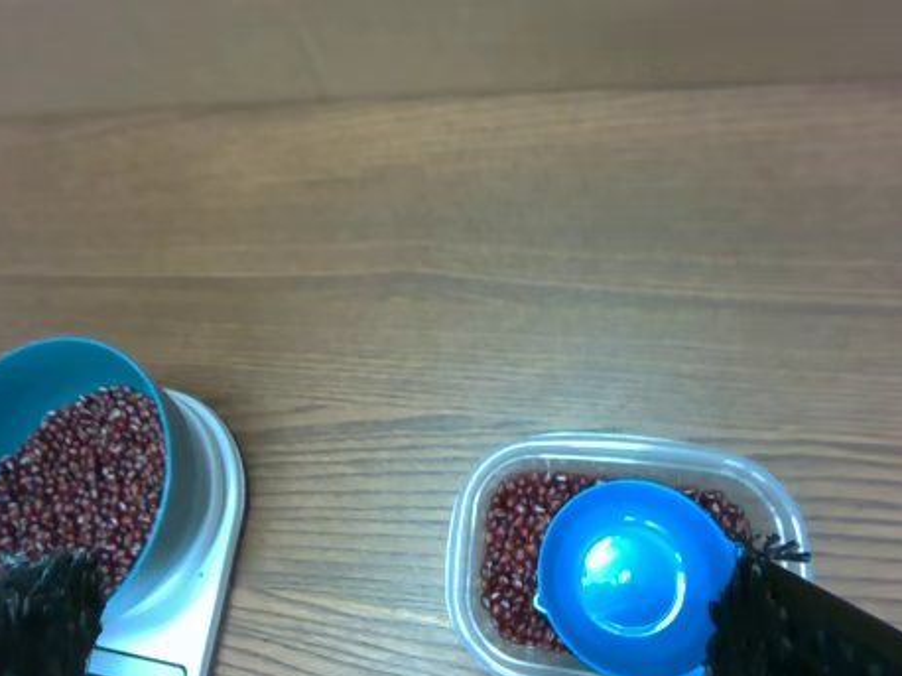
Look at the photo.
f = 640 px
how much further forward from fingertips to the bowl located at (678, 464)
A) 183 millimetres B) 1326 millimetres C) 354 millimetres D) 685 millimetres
A)
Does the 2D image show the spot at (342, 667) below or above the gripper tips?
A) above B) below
B)
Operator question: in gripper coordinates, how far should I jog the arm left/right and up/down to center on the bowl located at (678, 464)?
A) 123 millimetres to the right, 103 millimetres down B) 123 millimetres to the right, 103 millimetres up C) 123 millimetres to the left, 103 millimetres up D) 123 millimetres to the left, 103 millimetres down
A)
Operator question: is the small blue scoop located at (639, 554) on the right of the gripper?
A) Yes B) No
A)
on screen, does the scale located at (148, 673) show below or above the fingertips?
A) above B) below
B)
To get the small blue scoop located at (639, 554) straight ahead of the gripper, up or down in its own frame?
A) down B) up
A)
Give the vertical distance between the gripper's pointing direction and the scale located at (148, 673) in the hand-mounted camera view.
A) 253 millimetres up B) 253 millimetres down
B)
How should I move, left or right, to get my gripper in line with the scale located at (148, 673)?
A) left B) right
A)
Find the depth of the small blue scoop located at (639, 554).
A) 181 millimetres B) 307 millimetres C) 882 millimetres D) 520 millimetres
B)
